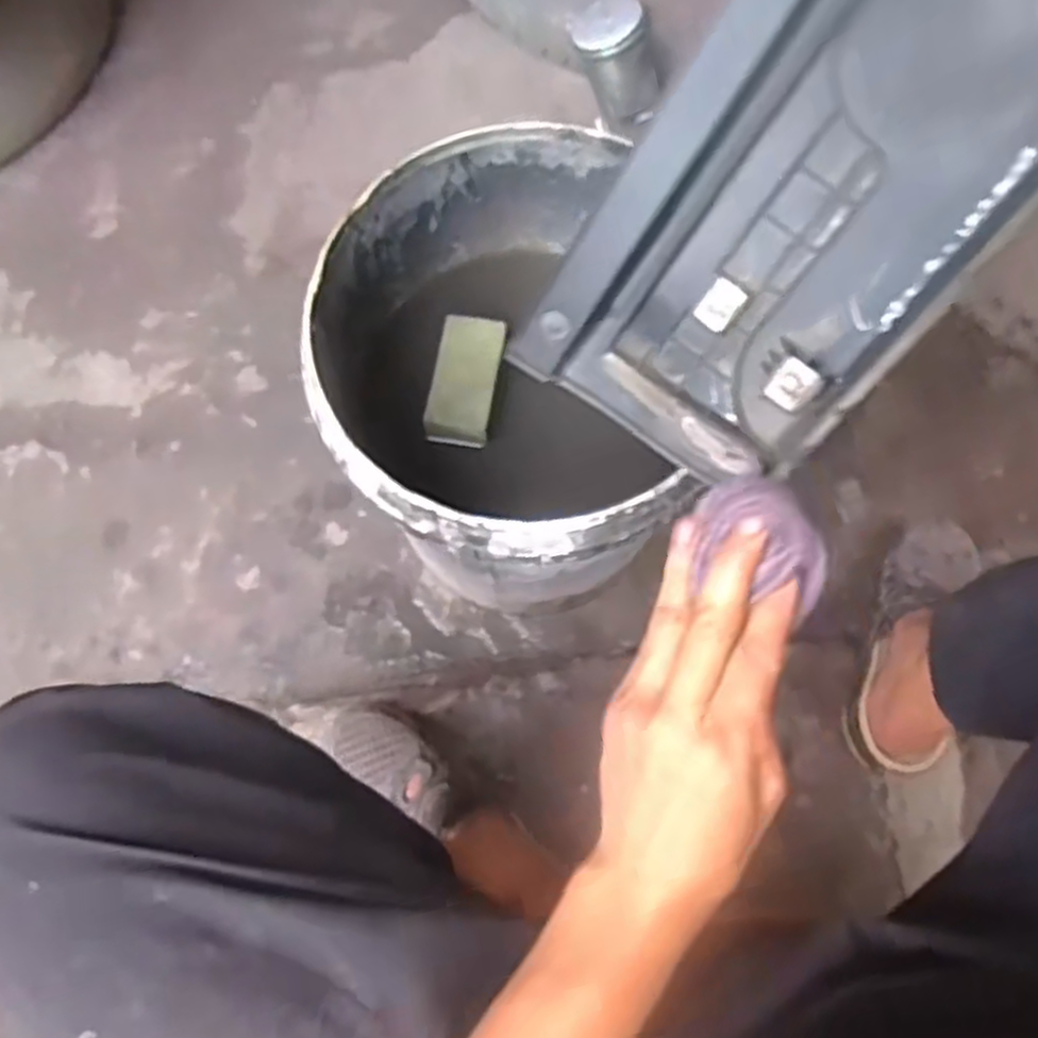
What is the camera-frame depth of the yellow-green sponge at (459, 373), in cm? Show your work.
Edge pixels: (476, 316), (451, 444)
Physical size across the view ≈ 10.3 cm
Apparent size = √((476 - 451)² + (444 - 316)²) = 130 px
Focal length ≈ 850 px
Distance from the camera = focal length × physical size / apparent size = 850 × 10.3 / 130 = 67.3 cm
